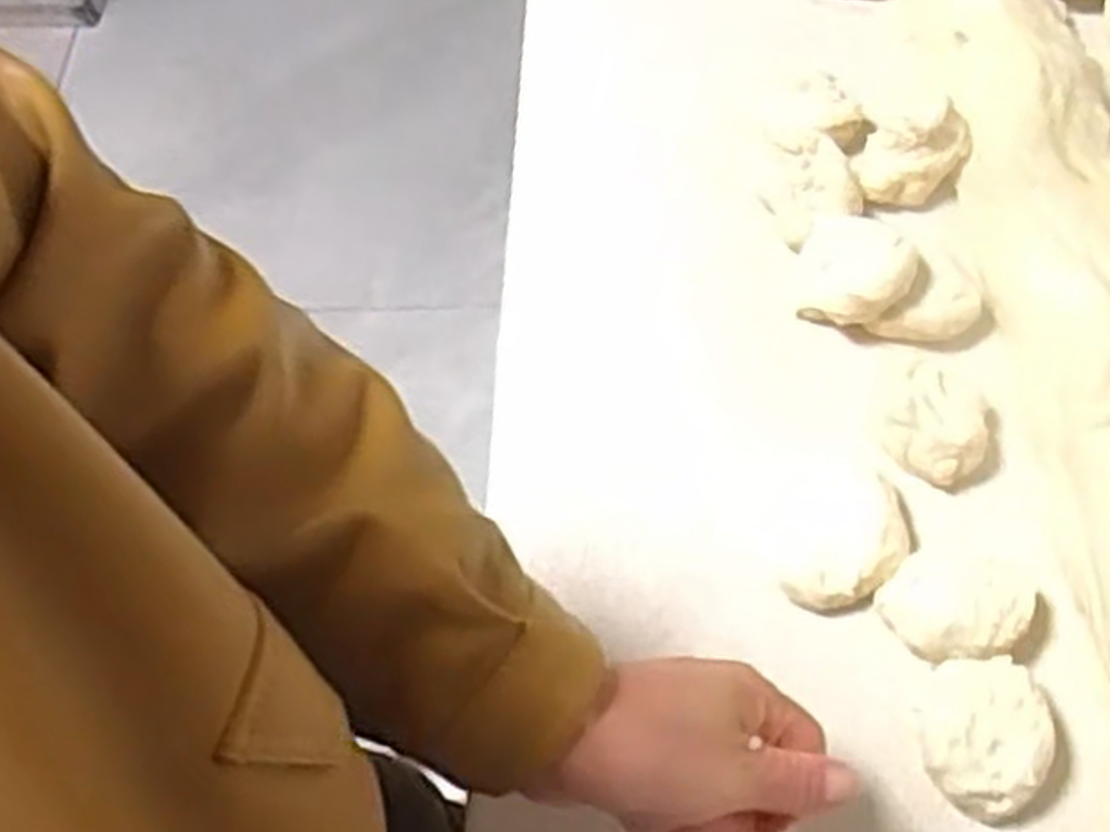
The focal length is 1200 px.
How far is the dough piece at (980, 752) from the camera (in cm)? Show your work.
Opposite edges: (993, 658), (993, 826)
Real size ≈ 7.2 cm
Apparent size = 826 - 658 = 168 px
Depth = focal length * real size / apparent size = 1200 * 7.2 / 168 = 51.4 cm
